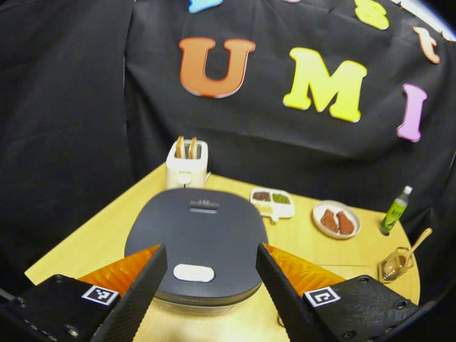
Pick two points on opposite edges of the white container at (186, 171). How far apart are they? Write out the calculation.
Physical span ~ 11.6 cm
Edge pixels: (166, 164), (207, 164)
Span in the image = 207 - 166 = 41 px
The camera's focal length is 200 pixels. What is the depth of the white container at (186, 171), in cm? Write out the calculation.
Distance from the camera = focal length * physical span / span in the image = 200 * 11.6 / 41 = 56.6 cm
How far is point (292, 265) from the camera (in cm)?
10.6
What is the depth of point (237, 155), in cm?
81.6
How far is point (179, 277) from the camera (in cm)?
17.9
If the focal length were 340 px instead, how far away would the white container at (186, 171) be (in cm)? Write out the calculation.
Distance from the camera = focal length * physical span / span in the image = 340 * 11.6 / 41 = 96.2 cm
